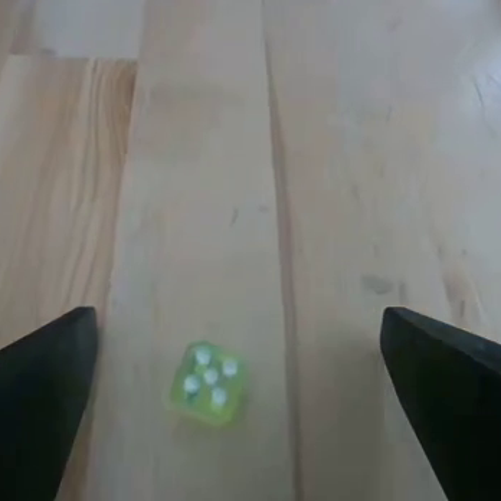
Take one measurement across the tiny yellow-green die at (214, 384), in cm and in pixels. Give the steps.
Physical size ≈ 1.5 cm
Edges: (178, 369), (242, 397)
Apparent size = √((242 − 178)² + (397 − 369)²) = 70 px
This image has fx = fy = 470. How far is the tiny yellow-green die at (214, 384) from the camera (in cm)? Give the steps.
Distance from the camera = focal length × physical size / apparent size = 470 × 1.5 / 70 = 10.1 cm
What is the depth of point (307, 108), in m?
0.15
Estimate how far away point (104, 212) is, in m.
0.13
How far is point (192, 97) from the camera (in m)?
0.15
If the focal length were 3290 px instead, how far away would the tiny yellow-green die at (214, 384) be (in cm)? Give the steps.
Distance from the camera = focal length × physical size / apparent size = 3290 × 1.5 / 70 = 70.5 cm
